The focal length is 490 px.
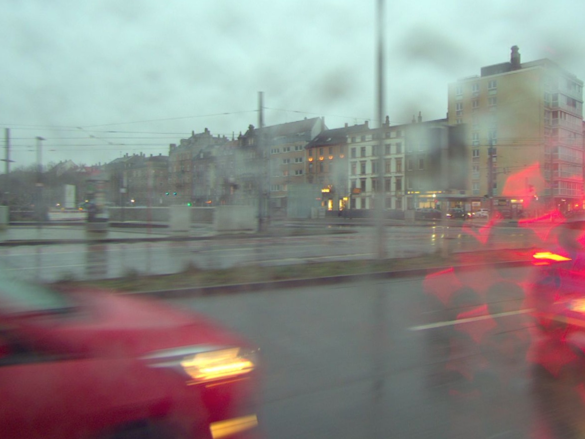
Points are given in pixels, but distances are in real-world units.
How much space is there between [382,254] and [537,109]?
253 feet

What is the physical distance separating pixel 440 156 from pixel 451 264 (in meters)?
3.23

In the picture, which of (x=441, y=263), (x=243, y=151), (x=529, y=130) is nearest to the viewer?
(x=441, y=263)

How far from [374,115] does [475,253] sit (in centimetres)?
438

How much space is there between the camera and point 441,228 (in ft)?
40.9

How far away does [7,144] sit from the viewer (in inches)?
1493

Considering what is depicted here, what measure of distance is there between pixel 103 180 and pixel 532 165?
234ft

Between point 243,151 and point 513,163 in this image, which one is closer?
point 243,151

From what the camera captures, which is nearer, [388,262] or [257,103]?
[388,262]

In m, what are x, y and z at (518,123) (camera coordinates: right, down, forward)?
(36.20, -14.70, 78.36)

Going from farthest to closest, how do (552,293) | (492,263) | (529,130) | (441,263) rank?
1. (529,130)
2. (492,263)
3. (441,263)
4. (552,293)

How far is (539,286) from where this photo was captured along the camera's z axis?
4943 millimetres

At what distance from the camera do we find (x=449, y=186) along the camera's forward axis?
12.5m

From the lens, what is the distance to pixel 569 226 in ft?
15.9

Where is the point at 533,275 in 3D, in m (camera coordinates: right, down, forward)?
(2.35, 0.52, 4.86)

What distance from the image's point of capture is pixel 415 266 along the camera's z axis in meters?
10.0

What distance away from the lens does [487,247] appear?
15.1 m

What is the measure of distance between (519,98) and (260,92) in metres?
65.8

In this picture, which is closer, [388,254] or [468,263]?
[468,263]

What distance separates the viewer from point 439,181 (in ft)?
41.7

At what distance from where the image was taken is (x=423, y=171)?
13.0m

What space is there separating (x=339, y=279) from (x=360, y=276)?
503mm

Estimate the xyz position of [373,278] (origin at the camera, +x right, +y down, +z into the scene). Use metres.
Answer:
(1.49, 1.03, 9.10)
